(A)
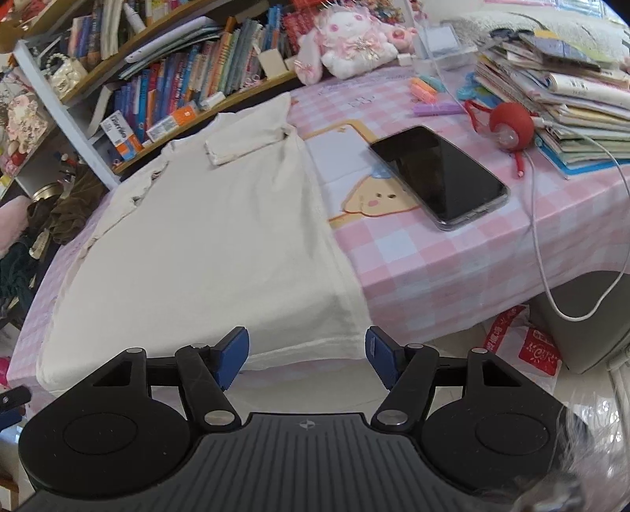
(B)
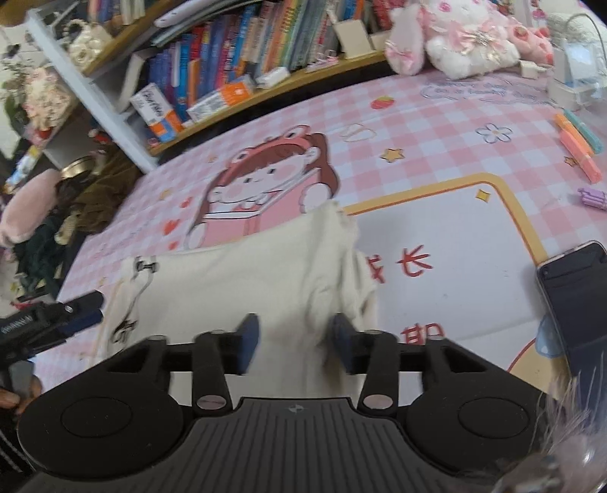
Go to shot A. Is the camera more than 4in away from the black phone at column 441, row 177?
yes
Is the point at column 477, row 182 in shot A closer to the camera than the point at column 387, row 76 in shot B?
yes
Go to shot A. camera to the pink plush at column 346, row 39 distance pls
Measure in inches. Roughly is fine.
19
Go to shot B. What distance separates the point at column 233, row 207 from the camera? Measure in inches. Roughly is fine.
14
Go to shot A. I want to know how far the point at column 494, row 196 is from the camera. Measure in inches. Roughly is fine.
8
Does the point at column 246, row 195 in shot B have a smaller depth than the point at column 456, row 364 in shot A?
no
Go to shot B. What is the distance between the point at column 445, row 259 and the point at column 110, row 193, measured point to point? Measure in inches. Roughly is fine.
27
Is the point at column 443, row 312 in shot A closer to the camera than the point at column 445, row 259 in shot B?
no
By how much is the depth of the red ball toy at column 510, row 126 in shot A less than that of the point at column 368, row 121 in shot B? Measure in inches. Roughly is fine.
6
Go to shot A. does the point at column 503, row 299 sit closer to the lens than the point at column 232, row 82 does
yes
